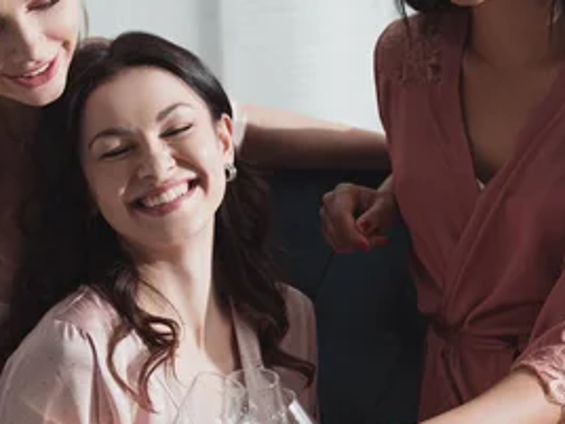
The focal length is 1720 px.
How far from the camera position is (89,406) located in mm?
1943

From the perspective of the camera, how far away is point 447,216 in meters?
2.15

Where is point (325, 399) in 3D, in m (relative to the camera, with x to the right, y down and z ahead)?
(0.06, 0.25, 2.27)

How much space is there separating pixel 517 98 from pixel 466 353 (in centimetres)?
32

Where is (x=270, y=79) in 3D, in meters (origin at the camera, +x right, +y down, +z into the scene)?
(-0.04, -0.40, 5.27)

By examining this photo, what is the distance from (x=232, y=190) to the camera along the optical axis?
7.39 feet

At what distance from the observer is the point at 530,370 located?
1922mm

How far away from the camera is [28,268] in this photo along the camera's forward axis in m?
2.14

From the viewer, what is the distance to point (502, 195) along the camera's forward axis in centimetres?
206

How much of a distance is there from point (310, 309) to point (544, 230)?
1.17 ft

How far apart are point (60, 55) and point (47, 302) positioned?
11.8 inches

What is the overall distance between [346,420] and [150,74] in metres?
0.54

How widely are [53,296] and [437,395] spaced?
497mm

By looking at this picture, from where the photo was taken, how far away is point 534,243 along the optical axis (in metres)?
2.05

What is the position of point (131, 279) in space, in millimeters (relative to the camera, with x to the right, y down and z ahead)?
(-183, 82, 2083)

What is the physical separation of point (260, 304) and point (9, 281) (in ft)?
1.05

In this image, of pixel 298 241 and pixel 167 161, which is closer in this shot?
pixel 167 161

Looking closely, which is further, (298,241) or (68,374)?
(298,241)

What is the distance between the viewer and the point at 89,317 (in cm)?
201

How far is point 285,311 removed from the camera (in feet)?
7.22
